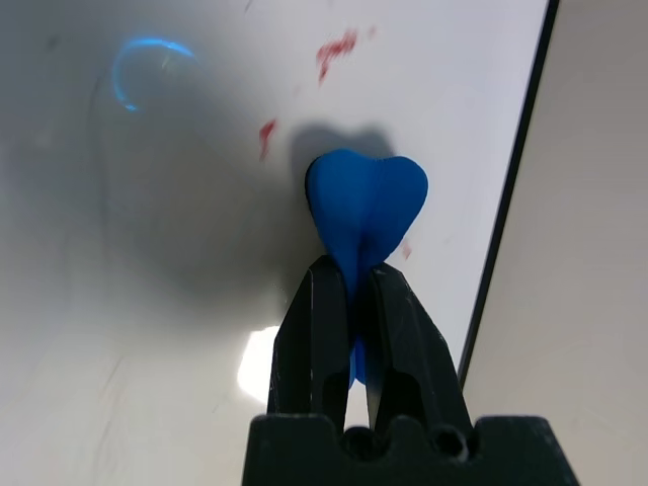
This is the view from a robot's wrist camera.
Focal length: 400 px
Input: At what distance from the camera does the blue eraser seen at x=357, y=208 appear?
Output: 11.5 centimetres
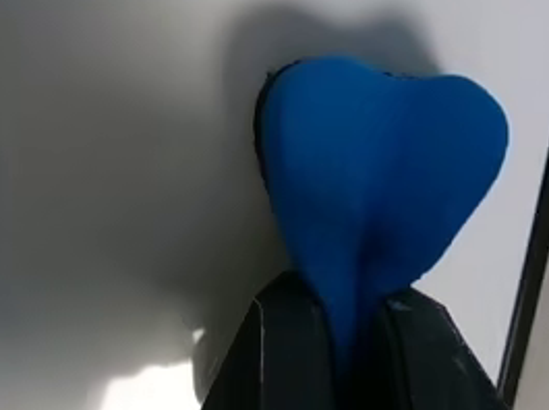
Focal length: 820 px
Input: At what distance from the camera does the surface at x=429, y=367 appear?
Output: 9.4 centimetres
